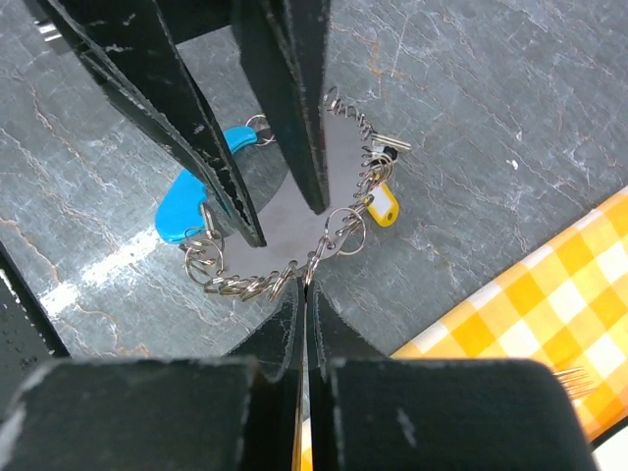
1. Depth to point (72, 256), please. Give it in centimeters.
approx. 25.7 cm
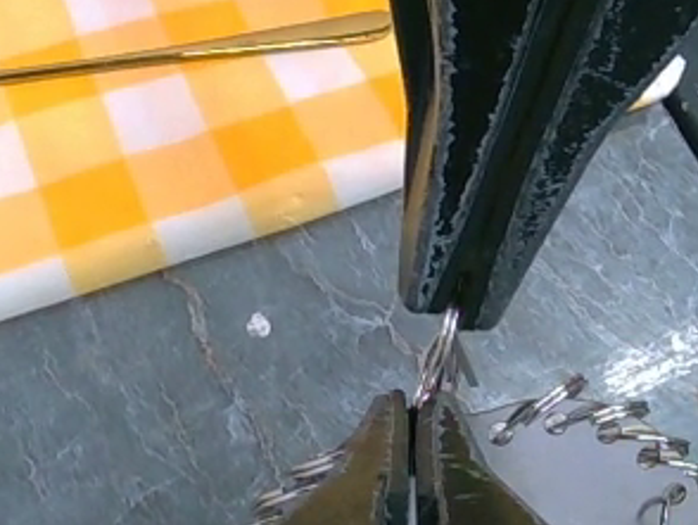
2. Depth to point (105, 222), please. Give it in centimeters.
approx. 27.2 cm
